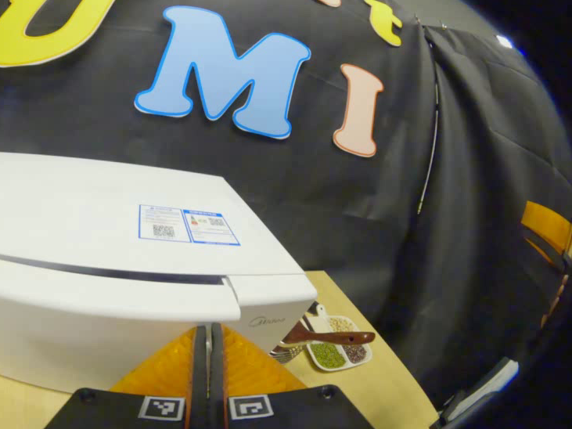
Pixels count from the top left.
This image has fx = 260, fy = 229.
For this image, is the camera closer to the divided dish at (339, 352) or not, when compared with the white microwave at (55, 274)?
no
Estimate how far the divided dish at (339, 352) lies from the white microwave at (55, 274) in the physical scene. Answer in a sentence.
It's about 20.7 inches.
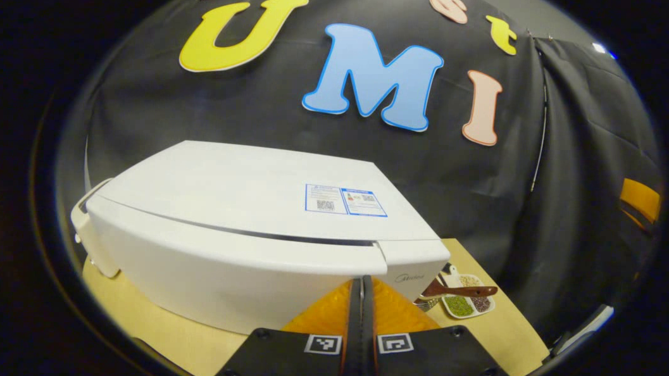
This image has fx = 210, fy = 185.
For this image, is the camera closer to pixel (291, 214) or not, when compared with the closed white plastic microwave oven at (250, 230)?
no
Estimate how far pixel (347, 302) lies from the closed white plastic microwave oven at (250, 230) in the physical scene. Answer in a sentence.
It's about 3.8 inches.
